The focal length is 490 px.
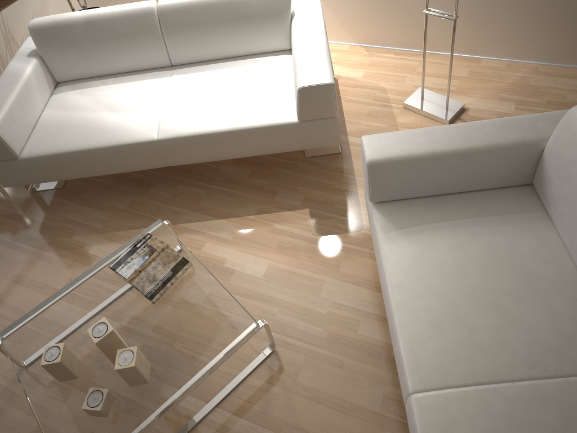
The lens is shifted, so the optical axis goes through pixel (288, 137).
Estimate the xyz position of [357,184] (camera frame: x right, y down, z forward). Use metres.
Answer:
(0.35, 0.24, 2.49)

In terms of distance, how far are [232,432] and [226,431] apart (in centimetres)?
3

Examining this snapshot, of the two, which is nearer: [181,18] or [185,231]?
[185,231]

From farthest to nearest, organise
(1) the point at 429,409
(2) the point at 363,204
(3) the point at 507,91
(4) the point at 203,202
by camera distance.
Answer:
(3) the point at 507,91
(4) the point at 203,202
(2) the point at 363,204
(1) the point at 429,409

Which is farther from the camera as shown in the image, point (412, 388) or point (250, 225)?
point (250, 225)

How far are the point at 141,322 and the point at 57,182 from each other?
1.33 metres

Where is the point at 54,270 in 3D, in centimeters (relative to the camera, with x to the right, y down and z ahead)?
(-112, 64, 236)

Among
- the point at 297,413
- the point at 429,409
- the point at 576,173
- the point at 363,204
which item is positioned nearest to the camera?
the point at 429,409

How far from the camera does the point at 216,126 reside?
93.6 inches

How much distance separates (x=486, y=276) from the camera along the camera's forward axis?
62.7 inches

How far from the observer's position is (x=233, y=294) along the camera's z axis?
2132mm

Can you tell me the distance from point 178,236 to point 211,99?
27.6 inches

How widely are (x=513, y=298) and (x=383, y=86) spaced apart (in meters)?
1.71

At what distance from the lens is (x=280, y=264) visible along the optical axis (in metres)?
2.21

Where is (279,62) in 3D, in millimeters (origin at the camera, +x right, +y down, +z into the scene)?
(-48, -409, 2686)

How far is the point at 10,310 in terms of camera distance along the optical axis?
7.34ft

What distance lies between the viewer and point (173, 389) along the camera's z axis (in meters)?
1.62

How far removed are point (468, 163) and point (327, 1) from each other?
183 cm

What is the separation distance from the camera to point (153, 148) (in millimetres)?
2403

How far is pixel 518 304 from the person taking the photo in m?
1.51

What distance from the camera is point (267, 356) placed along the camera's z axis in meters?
1.91

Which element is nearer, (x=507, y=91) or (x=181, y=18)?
(x=181, y=18)

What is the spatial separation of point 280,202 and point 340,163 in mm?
392
